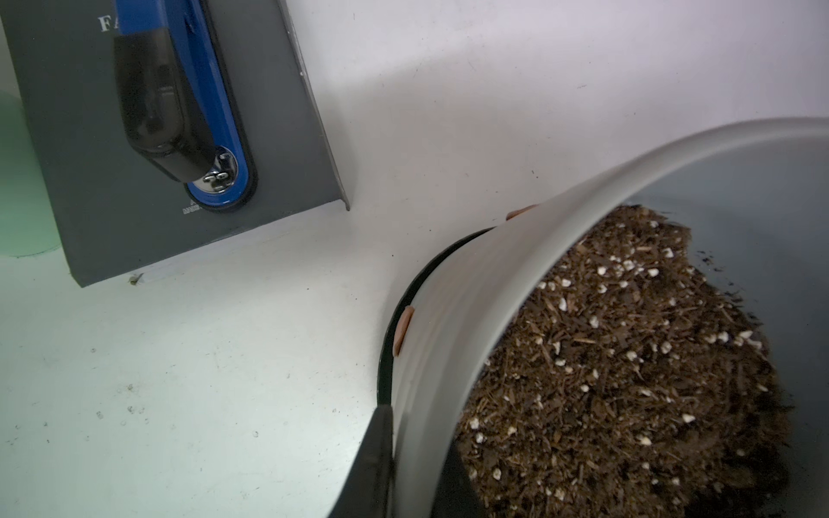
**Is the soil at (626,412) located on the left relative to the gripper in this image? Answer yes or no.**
no

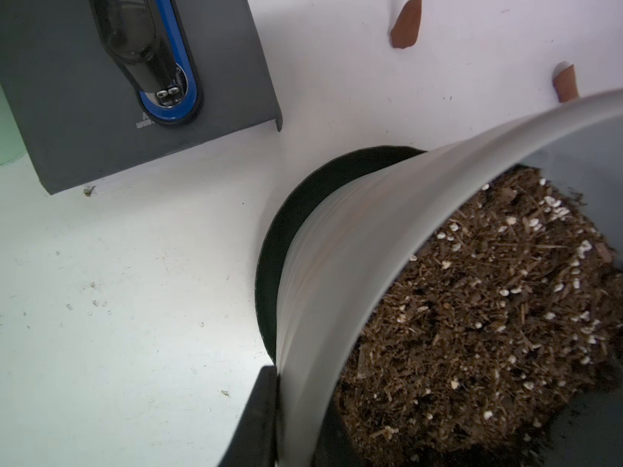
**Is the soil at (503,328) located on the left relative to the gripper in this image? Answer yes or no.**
no

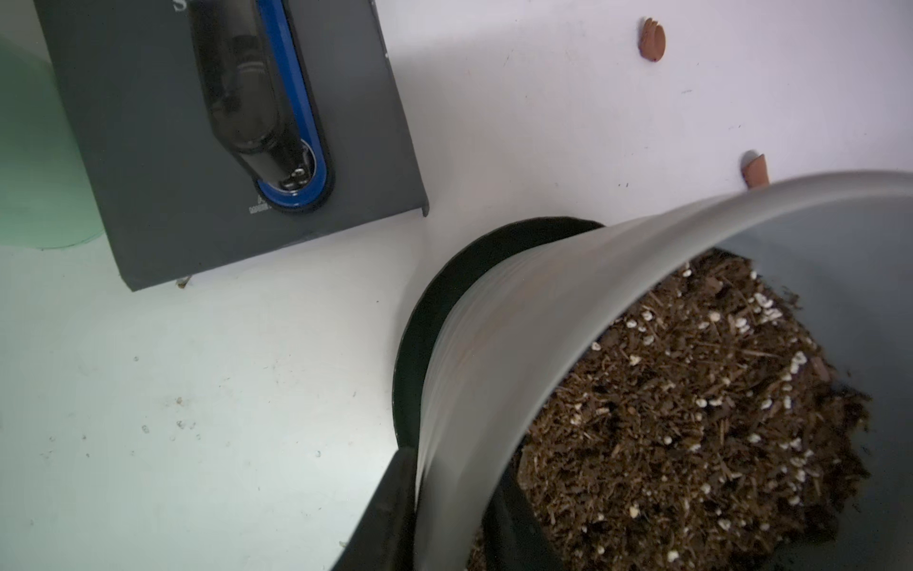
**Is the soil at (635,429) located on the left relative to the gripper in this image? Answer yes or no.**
no

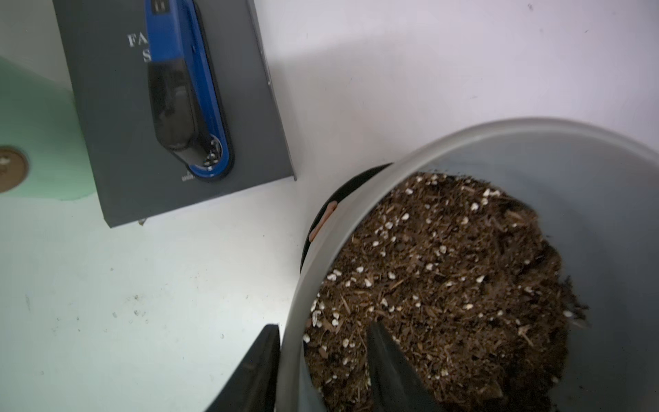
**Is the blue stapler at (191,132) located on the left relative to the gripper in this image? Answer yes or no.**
yes

